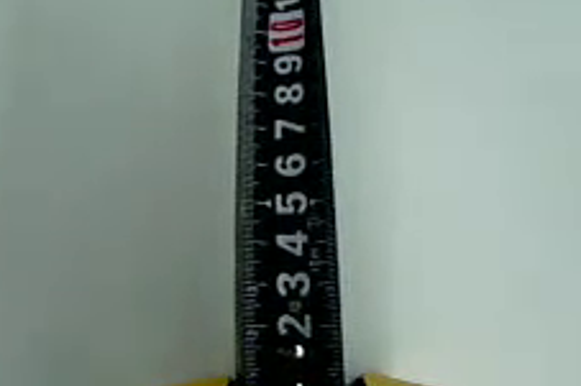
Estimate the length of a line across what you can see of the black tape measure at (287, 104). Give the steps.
Real span ≈ 2.3 cm
Opposite edges: (240, 107), (325, 102)
Apparent span = √((325 − 240)² + (107 − 102)²) = 85 px
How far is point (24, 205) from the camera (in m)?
0.144
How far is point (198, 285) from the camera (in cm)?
13.6
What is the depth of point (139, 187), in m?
0.146
